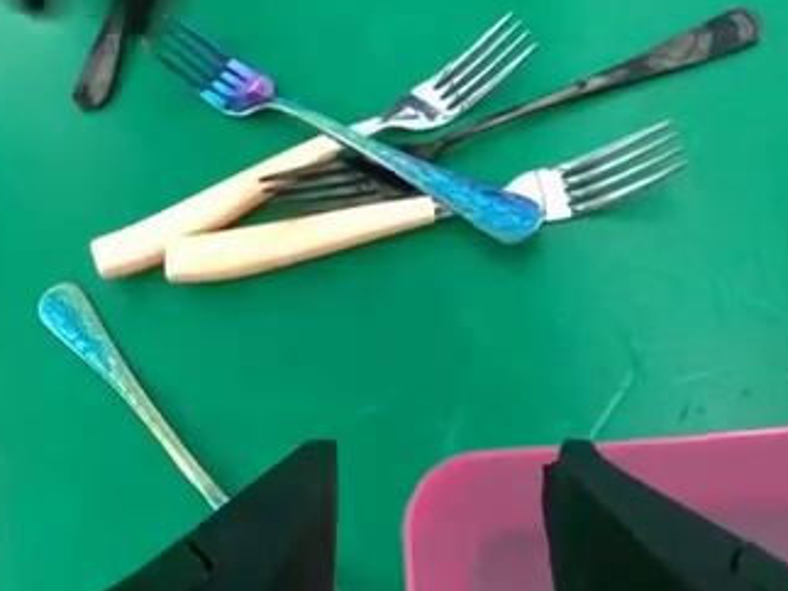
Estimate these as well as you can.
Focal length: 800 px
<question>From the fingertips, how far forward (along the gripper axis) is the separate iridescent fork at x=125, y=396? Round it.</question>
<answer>Ignoring sideways offset, the separate iridescent fork at x=125, y=396 is ahead of the fingertips along the gripper's axis by 19 cm.</answer>
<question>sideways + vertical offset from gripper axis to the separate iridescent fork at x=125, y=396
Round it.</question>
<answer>To line the gripper up with the separate iridescent fork at x=125, y=396 in its own frame, it should move 11 cm left and 8 cm down.</answer>
